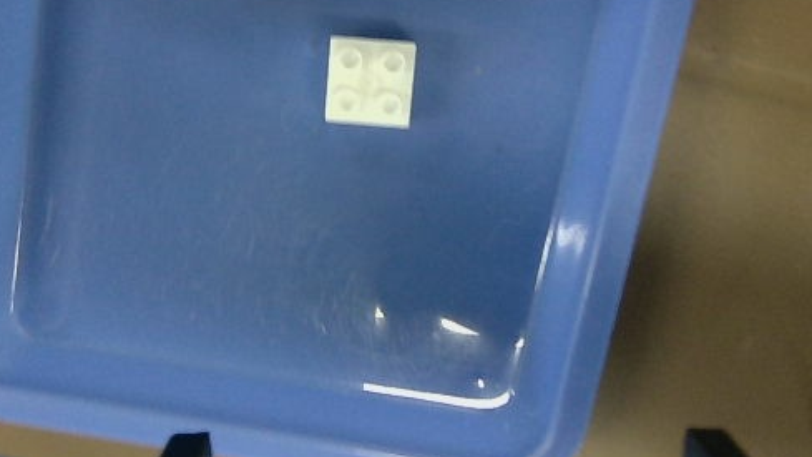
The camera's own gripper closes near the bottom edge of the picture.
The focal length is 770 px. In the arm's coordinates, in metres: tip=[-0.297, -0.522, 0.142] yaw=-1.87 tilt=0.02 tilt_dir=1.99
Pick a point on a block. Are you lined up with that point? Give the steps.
Block: pixel (371, 70)
Where the gripper would land: (428, 254)
Offset right in the picture ≈ -0.020 m
Offset up in the picture ≈ 0.076 m
Picture right, in the arm's axes = (cos(yaw), sin(yaw)) = (cos(-1.87), sin(-1.87)) = (-0.295, -0.956)
Picture up, in the arm's axes = (-sin(yaw), cos(yaw)) = (0.956, -0.295)
Move = offset right * picture right + offset up * picture up = -0.020 * (-0.295, -0.956) + 0.076 * (0.956, -0.295) = (0.079, -0.003) m
Target = tip + move = (-0.297, -0.522) + (0.079, -0.003) = (-0.218, -0.525) m
Distance to move = sqrt(0.079^2 + (-0.003)^2) = 0.079 m
Lined up (within 0.02 m)? 0.079 >= 0.02, so no
